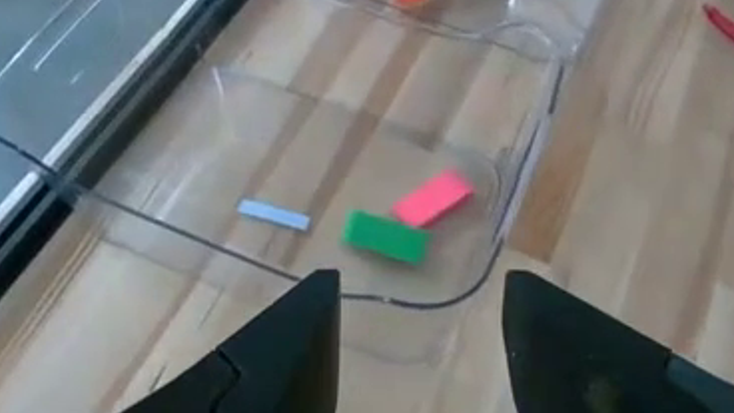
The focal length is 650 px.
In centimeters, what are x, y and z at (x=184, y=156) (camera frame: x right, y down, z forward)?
(-11.5, -3.2, 41.0)

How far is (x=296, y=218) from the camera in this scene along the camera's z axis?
0.386 meters

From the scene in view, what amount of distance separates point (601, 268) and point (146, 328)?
0.839 ft

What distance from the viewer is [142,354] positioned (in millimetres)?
347

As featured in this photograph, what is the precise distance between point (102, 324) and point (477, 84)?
275 millimetres

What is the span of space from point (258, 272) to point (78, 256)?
0.348 feet

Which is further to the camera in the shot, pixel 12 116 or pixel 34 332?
pixel 12 116

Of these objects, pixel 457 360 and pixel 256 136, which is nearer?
pixel 457 360

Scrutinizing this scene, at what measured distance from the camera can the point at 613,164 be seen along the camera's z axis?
0.402m

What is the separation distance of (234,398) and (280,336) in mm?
15

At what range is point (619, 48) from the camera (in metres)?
0.451

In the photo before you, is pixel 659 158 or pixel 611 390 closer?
pixel 611 390

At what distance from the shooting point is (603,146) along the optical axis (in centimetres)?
40.9

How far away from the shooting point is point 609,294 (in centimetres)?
35.9

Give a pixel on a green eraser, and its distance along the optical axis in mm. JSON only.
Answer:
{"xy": [383, 238], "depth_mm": 373}

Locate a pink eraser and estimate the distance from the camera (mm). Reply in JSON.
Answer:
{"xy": [429, 200], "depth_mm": 385}

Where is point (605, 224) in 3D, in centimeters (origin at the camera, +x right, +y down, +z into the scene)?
(14.1, 1.1, 38.1)

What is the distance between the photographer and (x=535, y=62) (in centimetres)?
44.4

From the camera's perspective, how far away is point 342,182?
1.305 ft
